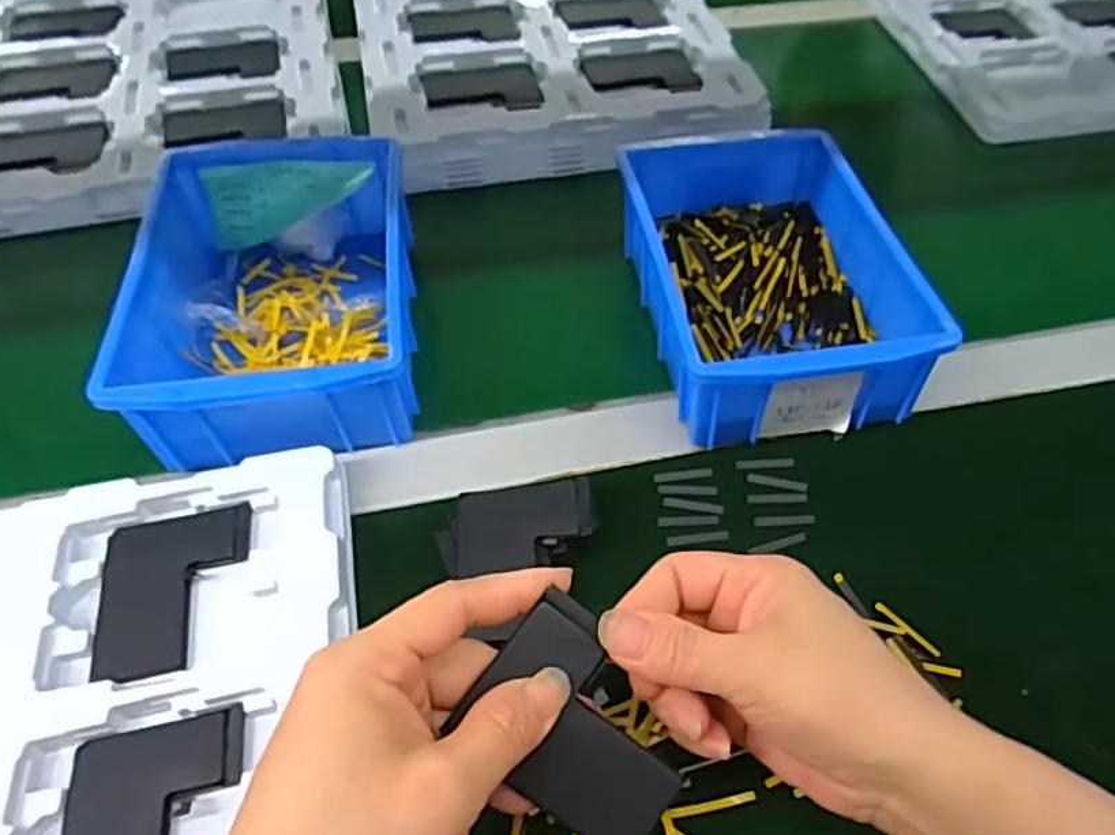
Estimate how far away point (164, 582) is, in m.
0.338
